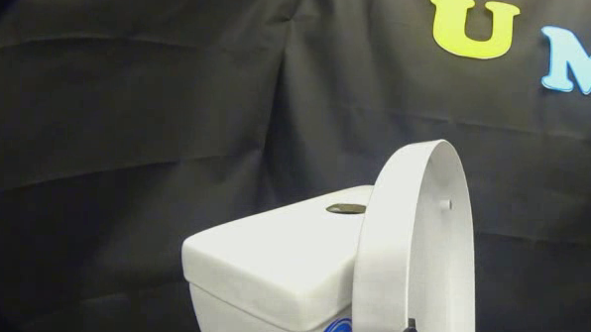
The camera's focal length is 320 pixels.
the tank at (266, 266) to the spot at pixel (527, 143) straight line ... 94.1 centimetres.
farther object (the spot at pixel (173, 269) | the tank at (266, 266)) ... The spot at pixel (173, 269).
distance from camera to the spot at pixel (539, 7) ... 78.9 centimetres.
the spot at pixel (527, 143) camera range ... 80.7 centimetres.
